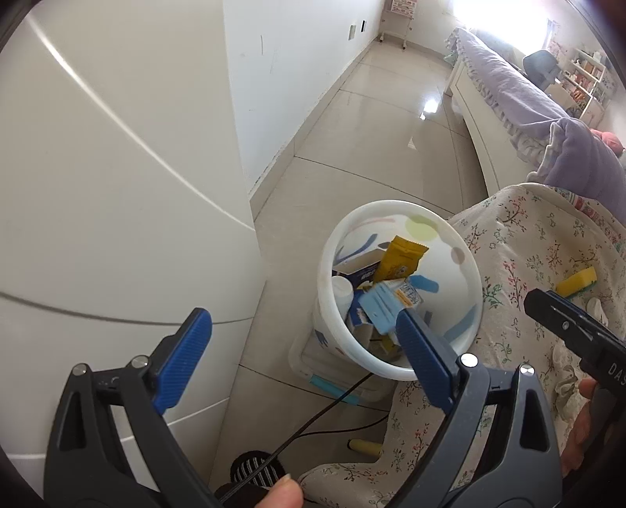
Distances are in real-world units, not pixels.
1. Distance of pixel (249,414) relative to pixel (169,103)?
roughly 0.504 m
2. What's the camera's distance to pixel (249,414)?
Somewhere near 0.385 m.
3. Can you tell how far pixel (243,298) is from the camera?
Looks like 0.370 m.
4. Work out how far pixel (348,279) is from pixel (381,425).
Around 0.364 m.
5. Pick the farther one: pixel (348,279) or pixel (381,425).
Pixel (381,425) is the farther one.
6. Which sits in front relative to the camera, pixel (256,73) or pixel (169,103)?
Pretty sure it's pixel (169,103).
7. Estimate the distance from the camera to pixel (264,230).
Close to 0.586 m.
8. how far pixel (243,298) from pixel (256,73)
0.388 m or so.
